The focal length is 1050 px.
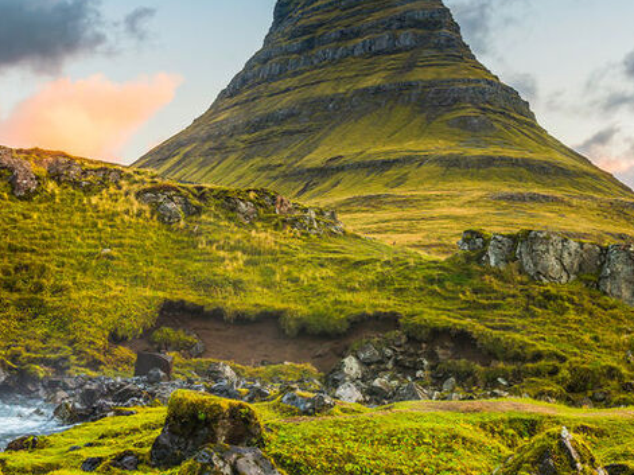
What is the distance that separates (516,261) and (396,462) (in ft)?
130

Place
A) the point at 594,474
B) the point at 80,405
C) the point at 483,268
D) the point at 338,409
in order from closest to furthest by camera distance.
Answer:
the point at 594,474, the point at 338,409, the point at 80,405, the point at 483,268

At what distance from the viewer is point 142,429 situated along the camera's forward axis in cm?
2811

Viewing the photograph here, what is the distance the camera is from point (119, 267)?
65693 mm

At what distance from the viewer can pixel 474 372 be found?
159ft

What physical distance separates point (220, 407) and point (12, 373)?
26627 millimetres

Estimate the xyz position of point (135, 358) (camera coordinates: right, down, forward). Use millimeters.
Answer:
(-9359, 6074, 52290)

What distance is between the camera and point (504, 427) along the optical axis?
88.9ft

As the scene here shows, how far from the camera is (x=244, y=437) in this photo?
77.4 ft

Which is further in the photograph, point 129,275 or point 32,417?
point 129,275

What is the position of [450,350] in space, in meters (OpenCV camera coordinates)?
(5.85, 5.28, 52.02)

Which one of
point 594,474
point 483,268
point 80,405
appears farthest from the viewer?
point 483,268

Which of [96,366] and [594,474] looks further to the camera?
[96,366]

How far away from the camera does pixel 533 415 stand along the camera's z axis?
28.8 metres

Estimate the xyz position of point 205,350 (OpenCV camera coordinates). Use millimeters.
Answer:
(-6128, 5866, 54888)

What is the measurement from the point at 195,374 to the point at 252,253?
73.6ft

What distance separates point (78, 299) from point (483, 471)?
3982 centimetres

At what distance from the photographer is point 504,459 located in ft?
73.6

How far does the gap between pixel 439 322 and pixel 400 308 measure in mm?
3040

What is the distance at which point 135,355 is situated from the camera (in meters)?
53.0

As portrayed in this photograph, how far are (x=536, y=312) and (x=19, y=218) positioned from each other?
35.2m

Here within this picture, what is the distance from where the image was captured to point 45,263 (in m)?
64.3

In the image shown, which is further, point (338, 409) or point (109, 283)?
point (109, 283)
